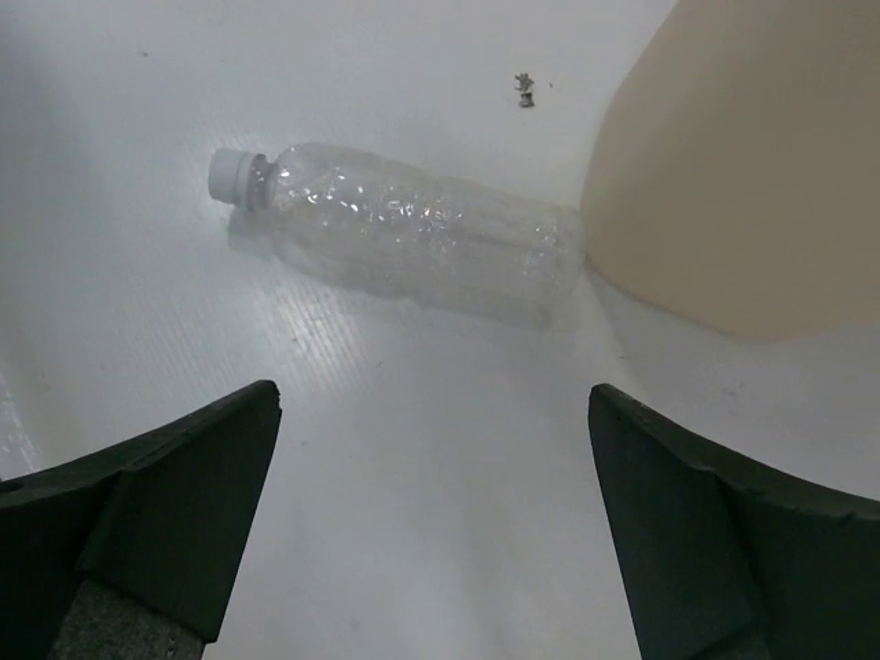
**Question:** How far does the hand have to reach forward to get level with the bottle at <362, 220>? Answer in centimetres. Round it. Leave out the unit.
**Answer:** 19

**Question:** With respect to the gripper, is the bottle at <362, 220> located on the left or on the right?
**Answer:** left

